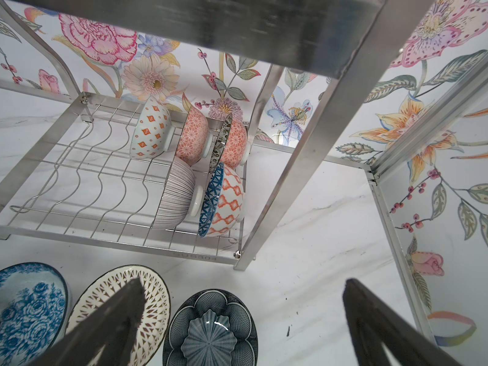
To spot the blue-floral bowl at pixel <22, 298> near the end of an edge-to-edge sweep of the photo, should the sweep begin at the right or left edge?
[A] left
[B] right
B
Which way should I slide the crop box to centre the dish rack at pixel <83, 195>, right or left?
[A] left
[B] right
A
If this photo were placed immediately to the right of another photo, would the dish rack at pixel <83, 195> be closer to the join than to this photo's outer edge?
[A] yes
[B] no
A
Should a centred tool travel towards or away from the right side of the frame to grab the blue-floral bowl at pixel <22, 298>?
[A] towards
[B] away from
B
